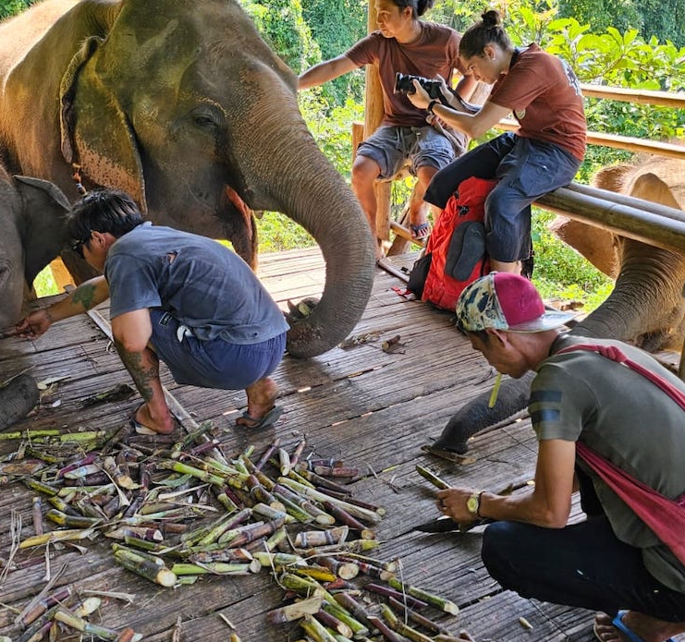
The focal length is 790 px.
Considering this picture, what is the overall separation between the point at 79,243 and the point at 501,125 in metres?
4.23

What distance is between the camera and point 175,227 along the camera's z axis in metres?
4.58

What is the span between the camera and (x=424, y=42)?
5365 millimetres

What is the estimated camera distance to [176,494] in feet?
9.81

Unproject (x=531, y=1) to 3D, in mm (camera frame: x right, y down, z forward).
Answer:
(3698, -6270, 15279)

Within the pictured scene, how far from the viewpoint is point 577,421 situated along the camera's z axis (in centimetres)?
212

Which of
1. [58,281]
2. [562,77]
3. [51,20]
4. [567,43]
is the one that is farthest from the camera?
[567,43]

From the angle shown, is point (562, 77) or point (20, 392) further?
point (562, 77)

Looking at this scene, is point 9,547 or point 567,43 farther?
point 567,43

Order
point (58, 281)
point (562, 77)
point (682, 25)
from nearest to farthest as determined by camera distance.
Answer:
point (562, 77)
point (58, 281)
point (682, 25)

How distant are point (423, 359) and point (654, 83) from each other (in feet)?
25.4

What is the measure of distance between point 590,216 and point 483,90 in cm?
233

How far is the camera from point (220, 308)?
3.26m

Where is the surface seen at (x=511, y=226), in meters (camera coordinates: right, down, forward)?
(0.93, -0.52, 4.35)

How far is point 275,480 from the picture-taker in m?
3.17

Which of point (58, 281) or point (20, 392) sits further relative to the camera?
point (58, 281)

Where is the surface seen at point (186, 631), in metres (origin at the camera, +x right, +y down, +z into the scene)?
(-0.47, 0.92, 2.41)

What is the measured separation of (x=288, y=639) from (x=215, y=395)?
5.39 feet

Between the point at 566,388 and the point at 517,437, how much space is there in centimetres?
145

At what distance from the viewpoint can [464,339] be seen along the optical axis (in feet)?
14.7

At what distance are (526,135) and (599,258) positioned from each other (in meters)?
1.64

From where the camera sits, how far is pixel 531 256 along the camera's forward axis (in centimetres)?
493

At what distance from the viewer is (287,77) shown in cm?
450
